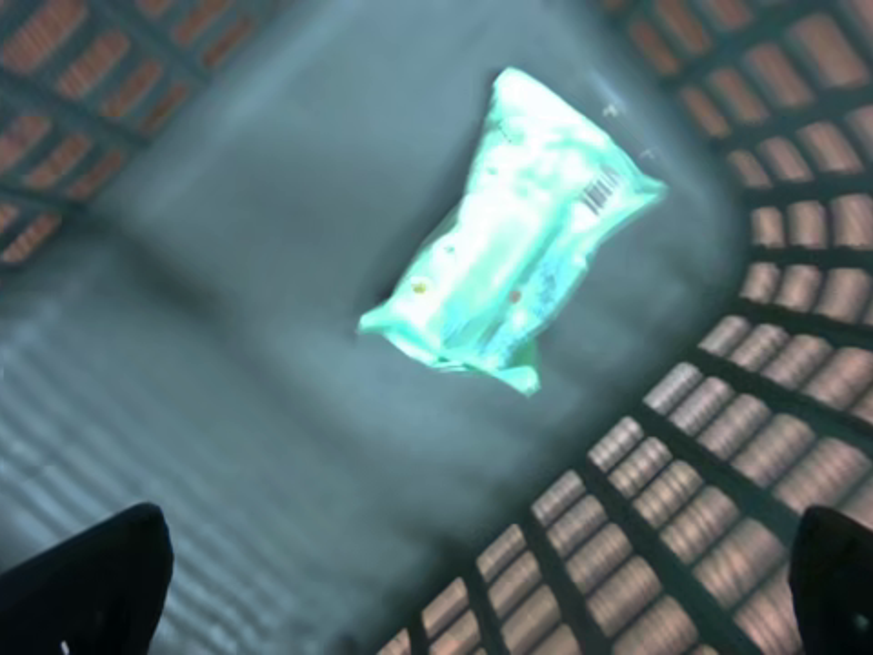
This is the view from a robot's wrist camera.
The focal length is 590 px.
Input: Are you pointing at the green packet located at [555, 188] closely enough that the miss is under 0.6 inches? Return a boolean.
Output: False
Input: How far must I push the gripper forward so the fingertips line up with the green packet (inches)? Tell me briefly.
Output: 7.0 inches.
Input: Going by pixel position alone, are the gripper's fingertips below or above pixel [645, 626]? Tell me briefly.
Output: The gripper's fingertips appear above pixel [645, 626] in the picture.
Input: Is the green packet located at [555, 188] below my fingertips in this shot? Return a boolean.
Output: False.
